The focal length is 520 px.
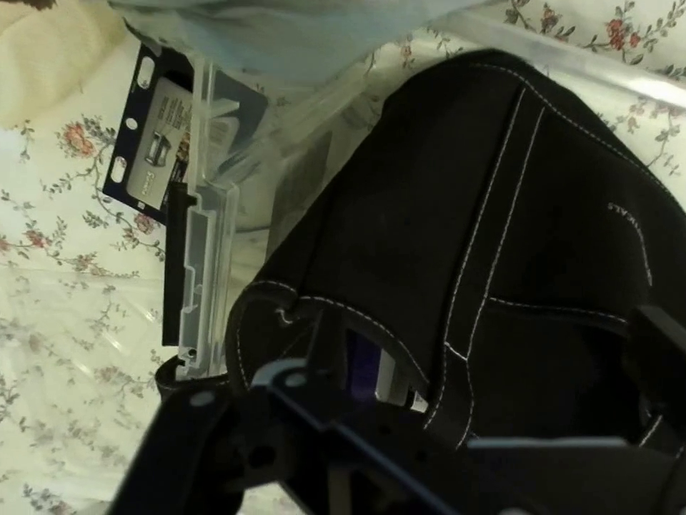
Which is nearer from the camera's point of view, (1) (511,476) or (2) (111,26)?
(1) (511,476)

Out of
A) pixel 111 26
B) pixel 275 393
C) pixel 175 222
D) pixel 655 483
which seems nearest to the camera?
pixel 655 483

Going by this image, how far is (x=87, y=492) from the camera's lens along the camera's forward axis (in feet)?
2.929

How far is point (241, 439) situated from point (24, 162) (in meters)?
0.619

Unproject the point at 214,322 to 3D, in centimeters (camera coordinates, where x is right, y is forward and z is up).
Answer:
(-8.1, 34.3, -4.2)

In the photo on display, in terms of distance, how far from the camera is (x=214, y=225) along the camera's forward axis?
308 mm

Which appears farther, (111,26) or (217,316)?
(111,26)

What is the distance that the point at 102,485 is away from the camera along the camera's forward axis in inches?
34.49

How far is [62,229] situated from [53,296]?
108 mm

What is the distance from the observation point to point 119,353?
28.84 inches

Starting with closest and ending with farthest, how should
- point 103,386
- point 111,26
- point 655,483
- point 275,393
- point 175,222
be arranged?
point 655,483, point 275,393, point 175,222, point 111,26, point 103,386

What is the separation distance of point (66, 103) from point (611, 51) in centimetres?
53.1

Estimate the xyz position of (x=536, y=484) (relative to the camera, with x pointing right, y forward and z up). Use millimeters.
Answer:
(32, 83, -37)

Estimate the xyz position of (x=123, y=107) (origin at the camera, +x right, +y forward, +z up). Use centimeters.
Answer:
(-22.4, 56.5, 15.4)

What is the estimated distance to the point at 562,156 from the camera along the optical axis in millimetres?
383

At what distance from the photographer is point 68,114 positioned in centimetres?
57.9

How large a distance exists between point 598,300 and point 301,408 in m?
0.293

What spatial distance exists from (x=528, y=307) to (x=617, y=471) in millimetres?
282

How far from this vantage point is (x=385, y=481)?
3.20 inches

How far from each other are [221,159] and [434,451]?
0.248 metres

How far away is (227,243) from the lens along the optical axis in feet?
1.064

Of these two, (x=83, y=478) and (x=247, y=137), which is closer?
(x=247, y=137)

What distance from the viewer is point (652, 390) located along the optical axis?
0.136m
